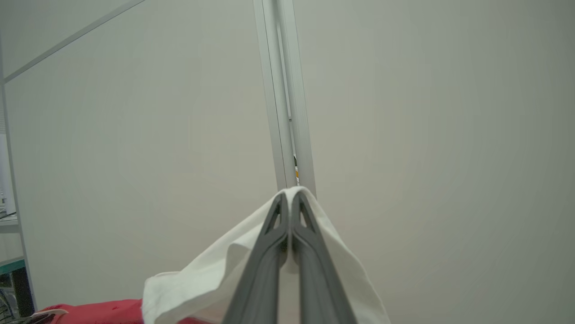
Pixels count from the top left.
[request] how far between the spot at pixel (411, 237) and the spot at pixel (397, 247)
(in centimeters) Answer in JSON.
[reply] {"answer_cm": 2.7}
[request] how far between the spot at pixel (258, 178) and the spot at pixel (464, 285)
(in centimeters) Answer in JSON.
[reply] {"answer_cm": 36.8}
[request] how far between the spot at pixel (415, 210) and the spot at pixel (129, 252)
(in centimeters) Answer in JSON.
[reply] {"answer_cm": 62.3}
